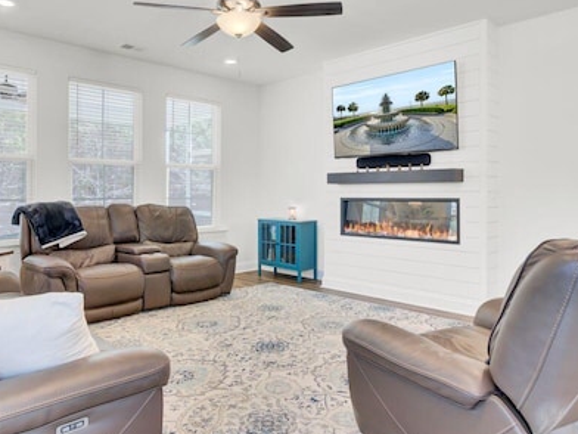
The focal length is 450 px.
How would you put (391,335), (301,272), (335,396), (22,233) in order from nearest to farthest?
(391,335) < (335,396) < (22,233) < (301,272)

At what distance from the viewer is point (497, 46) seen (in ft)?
15.0

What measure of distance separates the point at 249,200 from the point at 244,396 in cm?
443

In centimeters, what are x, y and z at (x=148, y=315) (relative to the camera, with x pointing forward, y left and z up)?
(416, 135, -93)

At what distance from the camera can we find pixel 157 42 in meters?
4.74

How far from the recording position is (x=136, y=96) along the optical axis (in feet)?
17.8

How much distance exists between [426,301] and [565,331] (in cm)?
361

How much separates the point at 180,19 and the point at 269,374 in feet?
10.6

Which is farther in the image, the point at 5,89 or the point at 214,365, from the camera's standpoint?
the point at 5,89

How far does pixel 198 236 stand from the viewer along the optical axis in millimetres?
5566

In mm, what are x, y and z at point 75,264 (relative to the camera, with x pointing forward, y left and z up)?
(4307, 2136, -479)

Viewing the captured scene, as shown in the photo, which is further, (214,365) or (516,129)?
(516,129)

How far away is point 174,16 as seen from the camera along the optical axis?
13.3ft

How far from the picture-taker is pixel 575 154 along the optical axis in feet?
13.7

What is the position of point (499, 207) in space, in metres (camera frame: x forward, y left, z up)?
(4.63, -2.07, 0.10)

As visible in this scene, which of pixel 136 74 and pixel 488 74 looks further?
pixel 136 74

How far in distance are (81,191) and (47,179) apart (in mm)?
423

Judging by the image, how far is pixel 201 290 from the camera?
183 inches

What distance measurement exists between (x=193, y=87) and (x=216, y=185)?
4.54ft

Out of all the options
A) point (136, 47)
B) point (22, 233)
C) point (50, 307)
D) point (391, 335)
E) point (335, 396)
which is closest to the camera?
point (50, 307)

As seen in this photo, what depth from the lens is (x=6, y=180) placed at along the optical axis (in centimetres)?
441

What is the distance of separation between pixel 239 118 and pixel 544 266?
571cm

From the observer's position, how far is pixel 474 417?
152 centimetres
